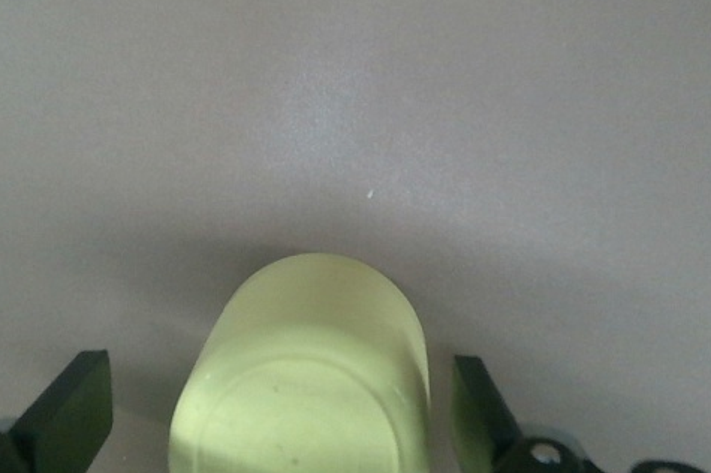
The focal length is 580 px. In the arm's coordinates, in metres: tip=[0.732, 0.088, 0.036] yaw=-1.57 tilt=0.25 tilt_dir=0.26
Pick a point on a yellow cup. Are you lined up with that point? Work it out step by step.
Yellow cup: at (301, 412)
Where the gripper would land: (286, 370)
Error right in the picture ≈ 0.009 m
Error up in the picture ≈ 0.003 m
Picture right, in the arm's axes = (cos(yaw), sin(yaw)) = (cos(-1.57), sin(-1.57)) = (0.001, -1.000)
Picture up, in the arm's axes = (-sin(yaw), cos(yaw)) = (1.000, 0.001)
Move = error right × picture right + error up × picture up = 0.009 × (0.001, -1.000) + 0.003 × (1.000, 0.001) = (0.003, -0.009) m
New position = tip + move = (0.732, 0.088) + (0.003, -0.009) = (0.735, 0.079) m
Distance to move = √(0.003² + (-0.009)²) = 0.009 m
Lined up (within 0.02 m)? 0.009 < 0.02, so yes
